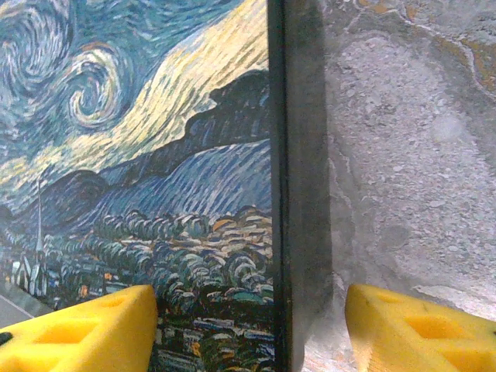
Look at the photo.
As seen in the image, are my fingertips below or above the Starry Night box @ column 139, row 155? below
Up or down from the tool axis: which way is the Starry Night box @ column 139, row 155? up
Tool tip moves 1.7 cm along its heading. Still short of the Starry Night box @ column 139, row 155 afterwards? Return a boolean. true
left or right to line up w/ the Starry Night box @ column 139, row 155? left
